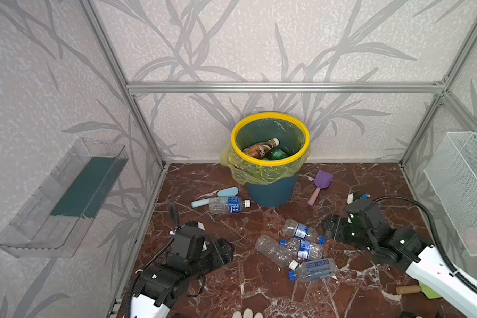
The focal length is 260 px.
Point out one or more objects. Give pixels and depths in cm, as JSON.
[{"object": "green soda bottle", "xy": [272, 154], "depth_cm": 103.1}, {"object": "brown tea bottle", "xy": [256, 151], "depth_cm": 97.8}, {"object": "clear ribbed bottle white cap", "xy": [281, 254], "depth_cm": 87.7}, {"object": "purple toy shovel", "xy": [323, 179], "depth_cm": 116.7}, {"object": "yellow plastic bin liner", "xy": [249, 174], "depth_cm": 88.1}, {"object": "teal bin with yellow rim", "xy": [280, 194], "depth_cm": 111.3}]
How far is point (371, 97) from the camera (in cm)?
103.7
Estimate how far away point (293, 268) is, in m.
0.87
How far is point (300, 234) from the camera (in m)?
0.94
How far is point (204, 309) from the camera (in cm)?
82.1
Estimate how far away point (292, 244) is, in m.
0.95
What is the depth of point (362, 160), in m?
1.28
